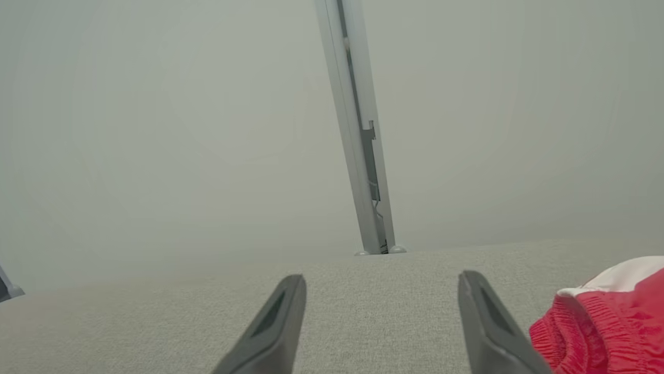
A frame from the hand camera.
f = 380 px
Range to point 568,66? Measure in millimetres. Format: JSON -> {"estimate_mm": 631}
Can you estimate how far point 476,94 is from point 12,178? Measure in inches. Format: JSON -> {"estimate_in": 41.3}
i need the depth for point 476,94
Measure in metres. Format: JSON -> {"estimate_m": 0.683}
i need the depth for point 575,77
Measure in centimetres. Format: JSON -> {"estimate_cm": 63.0}
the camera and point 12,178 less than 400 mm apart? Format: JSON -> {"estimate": false}
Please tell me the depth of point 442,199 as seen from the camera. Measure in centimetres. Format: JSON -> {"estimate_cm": 73.5}
